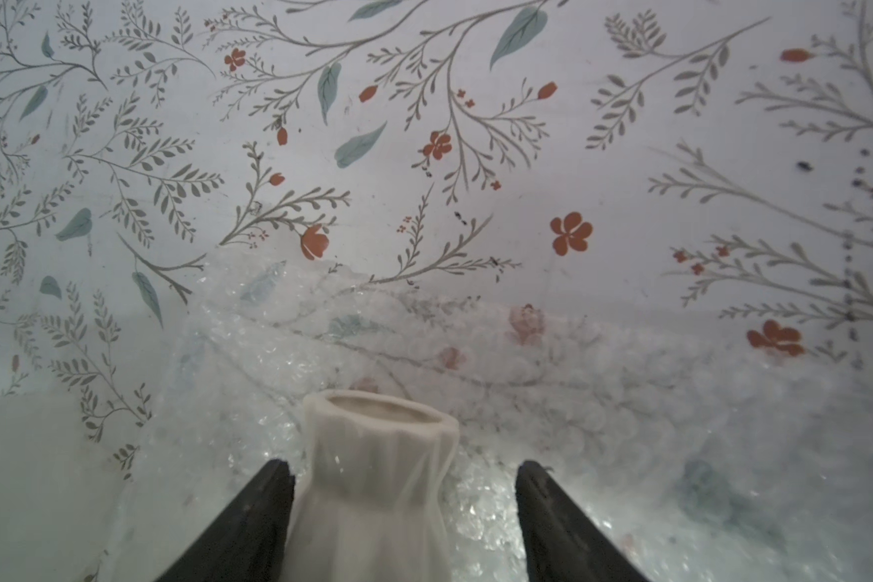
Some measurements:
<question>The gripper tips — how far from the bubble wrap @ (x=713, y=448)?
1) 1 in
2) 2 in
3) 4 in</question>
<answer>3</answer>
